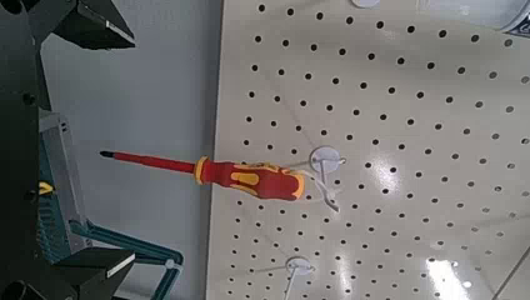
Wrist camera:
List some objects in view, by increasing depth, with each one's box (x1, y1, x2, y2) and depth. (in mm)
white pegboard: [208, 0, 530, 300]; 284 mm
white pegboard hook: [284, 256, 315, 300]; 386 mm

